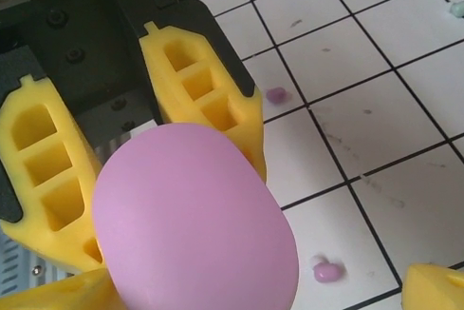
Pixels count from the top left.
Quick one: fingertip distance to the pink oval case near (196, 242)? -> About 1.0 inches.
